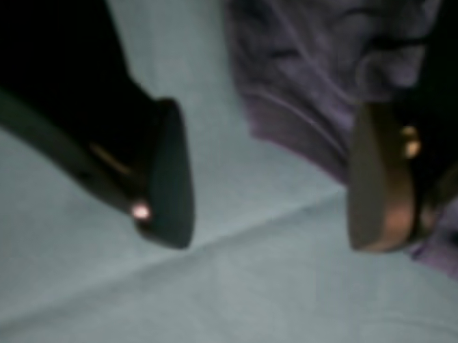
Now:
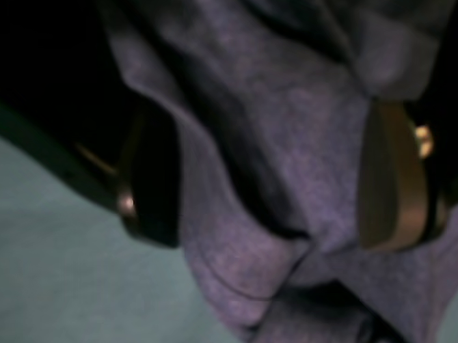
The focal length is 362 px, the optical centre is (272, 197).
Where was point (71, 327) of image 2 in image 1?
[329, 253]
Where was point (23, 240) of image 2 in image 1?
[305, 219]
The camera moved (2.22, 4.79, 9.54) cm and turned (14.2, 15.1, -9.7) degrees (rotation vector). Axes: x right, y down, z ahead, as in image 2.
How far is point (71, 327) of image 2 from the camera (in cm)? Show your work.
Same point in image 1: (329, 253)
Lens distortion: small
With the camera's turn undone = (329, 253) rotated by (-14.2, -15.1, 9.7) degrees = (215, 352)
Disparity in x = 215 - 71 = 144 px
Pixels from centre = 215 - 272 = -57 px
Depth = (focal length * move right - pixels from centre * move ahead) / disparity = (362 * 2.22 - (-57) * 9.54) / 144 = (803.64 - (-543.78)) / 144 = 1347.42 / 144 = 9.4 cm
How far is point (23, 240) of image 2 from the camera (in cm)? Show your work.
Same point in image 1: (305, 219)
Lens distortion: too large to triangulate
Depth: about 9.2 cm
